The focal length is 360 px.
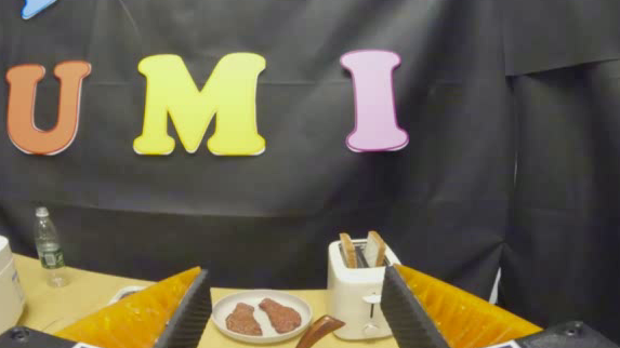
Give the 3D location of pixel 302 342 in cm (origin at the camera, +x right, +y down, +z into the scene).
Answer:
(-0.6, 22.6, 36.5)

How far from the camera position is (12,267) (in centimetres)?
47.5

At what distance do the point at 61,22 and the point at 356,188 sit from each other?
104.9 centimetres

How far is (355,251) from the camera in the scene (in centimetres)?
71.0

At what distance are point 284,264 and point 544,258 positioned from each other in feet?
2.44

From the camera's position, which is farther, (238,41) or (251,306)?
(238,41)

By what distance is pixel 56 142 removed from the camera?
80.9cm

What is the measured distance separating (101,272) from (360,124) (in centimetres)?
89.0

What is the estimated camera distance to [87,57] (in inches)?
31.43

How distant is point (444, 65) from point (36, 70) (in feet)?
4.04

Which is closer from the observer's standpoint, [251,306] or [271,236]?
[251,306]

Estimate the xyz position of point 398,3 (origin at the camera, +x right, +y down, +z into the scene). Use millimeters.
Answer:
(272, -561, 887)

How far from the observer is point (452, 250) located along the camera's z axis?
0.96 meters

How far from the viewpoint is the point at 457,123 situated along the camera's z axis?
91.7 cm

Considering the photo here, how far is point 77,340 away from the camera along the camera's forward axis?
2.97 inches

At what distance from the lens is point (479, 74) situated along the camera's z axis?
90.0 cm
